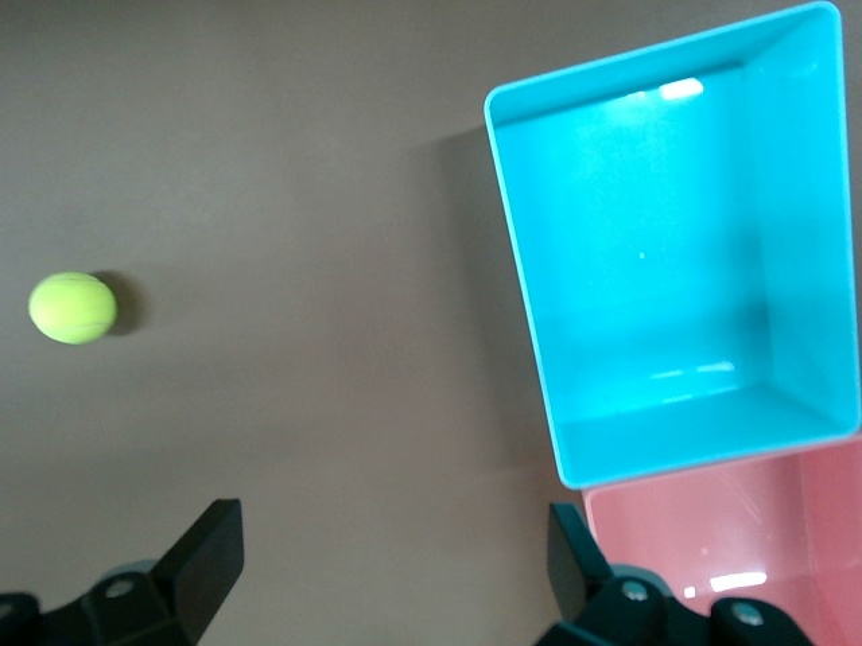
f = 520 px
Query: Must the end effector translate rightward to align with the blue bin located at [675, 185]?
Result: yes
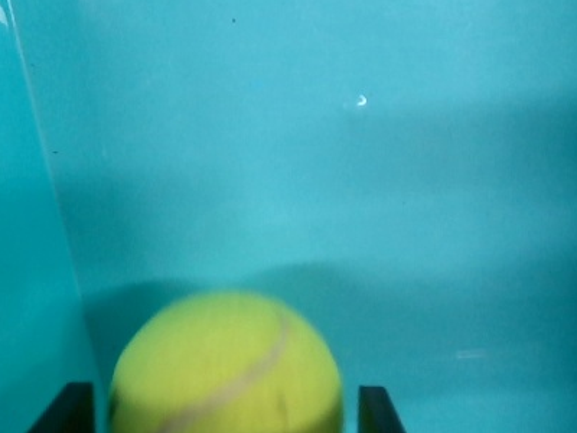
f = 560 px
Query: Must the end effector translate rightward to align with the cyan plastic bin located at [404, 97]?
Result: yes
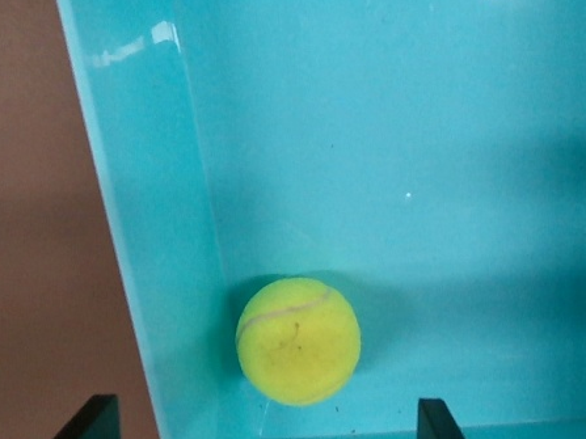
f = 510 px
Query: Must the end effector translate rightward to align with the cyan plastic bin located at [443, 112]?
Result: yes
